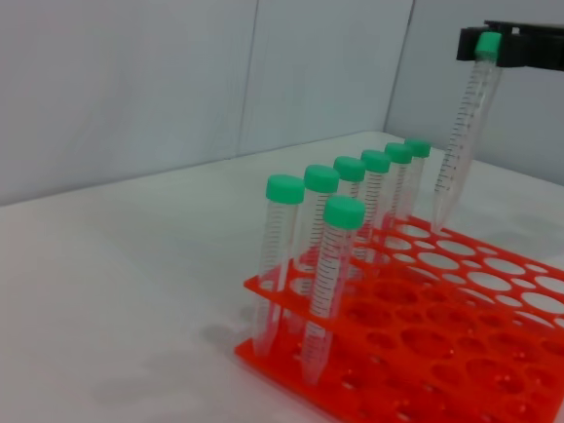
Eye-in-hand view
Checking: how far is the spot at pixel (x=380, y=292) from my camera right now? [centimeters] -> About 38 centimeters.
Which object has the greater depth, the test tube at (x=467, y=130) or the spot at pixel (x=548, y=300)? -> The spot at pixel (x=548, y=300).
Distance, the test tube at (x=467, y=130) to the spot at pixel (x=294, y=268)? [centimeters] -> Looks like 15 centimeters.
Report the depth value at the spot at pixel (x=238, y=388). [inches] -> 13 inches, roughly.
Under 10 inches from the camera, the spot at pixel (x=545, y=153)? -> no
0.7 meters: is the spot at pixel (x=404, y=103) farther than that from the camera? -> yes
